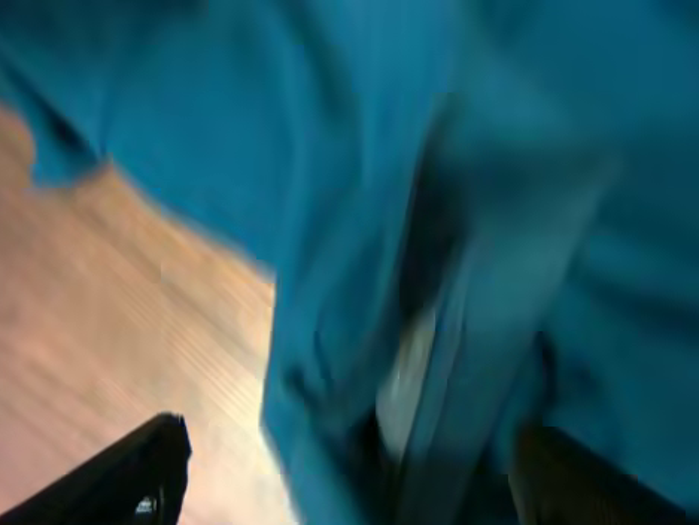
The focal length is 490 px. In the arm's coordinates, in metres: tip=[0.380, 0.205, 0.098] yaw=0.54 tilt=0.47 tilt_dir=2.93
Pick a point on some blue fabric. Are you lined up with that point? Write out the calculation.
Blue fabric: pixel (535, 163)
Where the gripper would land: (432, 334)
Gap right in the picture ≈ 0.032 m
Gap up in the picture ≈ 0.061 m
Picture right, in the arm's axes = (cos(yaw), sin(yaw)) = (cos(0.54), sin(0.54)) = (0.858, 0.514)
Picture up, in the arm's axes = (-sin(yaw), cos(yaw)) = (-0.514, 0.858)
Move = gap right × picture right + gap up × picture up = 0.032 × (0.858, 0.514) + 0.061 × (-0.514, 0.858) = (-0.004, 0.069) m
Goal = tip + move = (0.380, 0.205) + (-0.004, 0.069) = (0.376, 0.274) m
Length of the move = √((-0.004)² + 0.069²) = 0.069 m
Lined up (within 0.02 m)? 0.069 ≥ 0.02, so no
